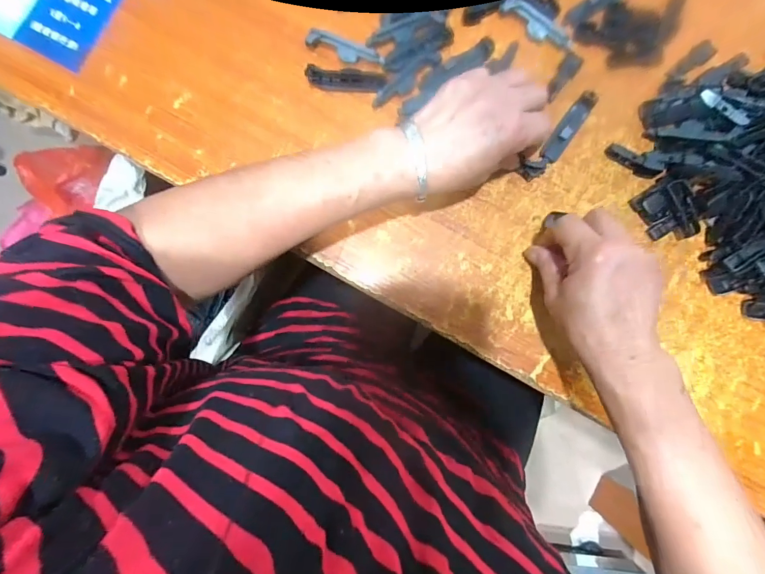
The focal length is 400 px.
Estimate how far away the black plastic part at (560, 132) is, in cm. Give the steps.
Edge pixels: (597, 97), (523, 178)
True span ≈ 10.2 cm
Span in the image = sqrt((597 - 523)^2 + (178 - 97)^2) = 110 px
Depth = focal length * true span / span in the image = 400 * 10.2 / 110 = 37.1 cm
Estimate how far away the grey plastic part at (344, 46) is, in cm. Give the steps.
Edge pixels: (306, 36), (381, 64)
True span ≈ 7.5 cm
Span in the image = sqrt((381 - 306)^2 + (64 - 36)^2) = 80 px
Depth = focal length * true span / span in the image = 400 * 7.5 / 80 = 37.5 cm
